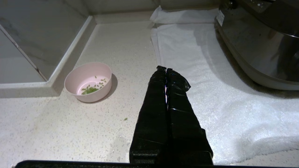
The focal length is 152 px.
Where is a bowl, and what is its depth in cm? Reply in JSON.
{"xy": [88, 81], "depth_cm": 43.0}
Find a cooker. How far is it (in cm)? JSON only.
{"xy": [256, 46], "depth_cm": 30.0}
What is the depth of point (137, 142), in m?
0.071
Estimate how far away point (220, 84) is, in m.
0.395
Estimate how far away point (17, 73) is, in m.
0.373
